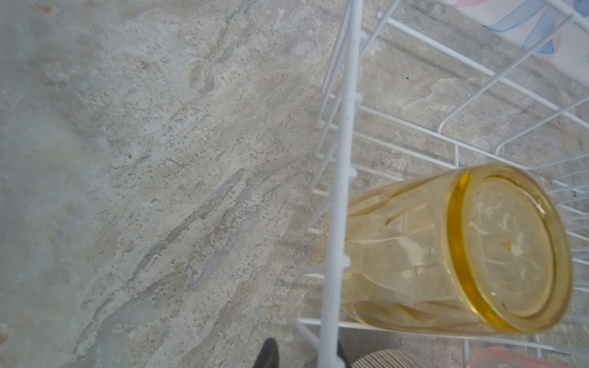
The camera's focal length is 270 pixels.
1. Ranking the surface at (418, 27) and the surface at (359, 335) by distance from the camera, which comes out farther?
surface at (418, 27)
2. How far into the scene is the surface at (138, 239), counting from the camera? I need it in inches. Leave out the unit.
6.3
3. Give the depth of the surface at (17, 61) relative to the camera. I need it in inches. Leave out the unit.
6.6
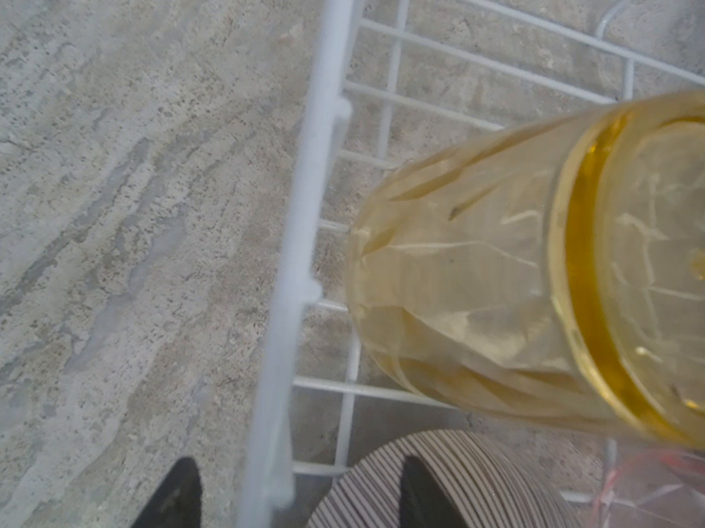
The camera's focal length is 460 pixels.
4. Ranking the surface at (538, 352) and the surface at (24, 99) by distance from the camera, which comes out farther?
surface at (24, 99)
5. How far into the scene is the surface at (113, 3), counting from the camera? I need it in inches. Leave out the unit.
6.3
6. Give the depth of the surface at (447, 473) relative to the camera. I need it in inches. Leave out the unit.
5.9
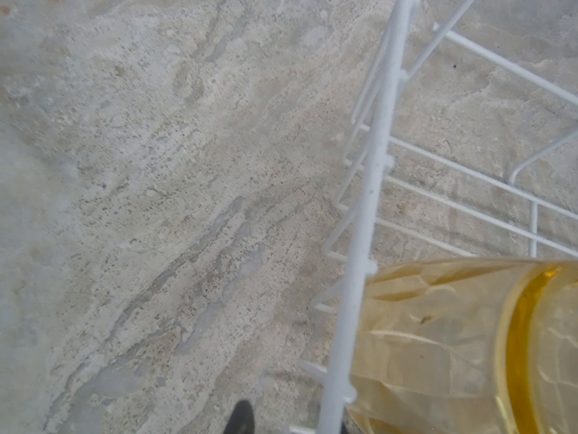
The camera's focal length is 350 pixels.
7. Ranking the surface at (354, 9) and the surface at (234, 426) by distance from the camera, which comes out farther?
surface at (354, 9)
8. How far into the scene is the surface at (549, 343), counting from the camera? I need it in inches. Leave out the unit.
3.5
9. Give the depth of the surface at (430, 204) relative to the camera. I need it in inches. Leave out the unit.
9.2
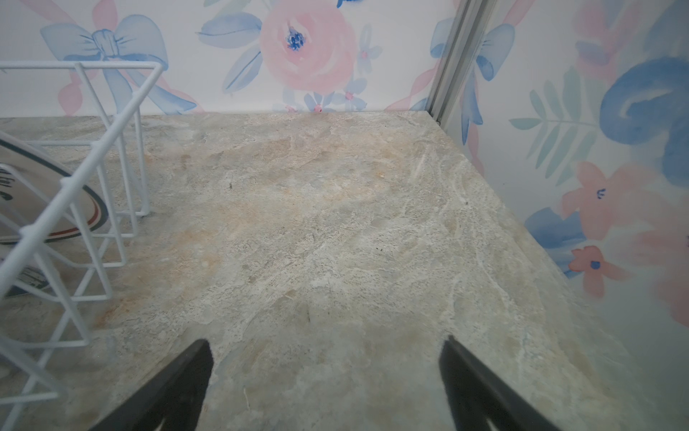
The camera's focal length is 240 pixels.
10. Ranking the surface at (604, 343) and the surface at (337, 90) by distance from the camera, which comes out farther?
surface at (337, 90)
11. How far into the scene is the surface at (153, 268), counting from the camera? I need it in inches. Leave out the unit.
7.9
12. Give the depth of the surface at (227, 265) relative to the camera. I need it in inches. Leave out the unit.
8.1
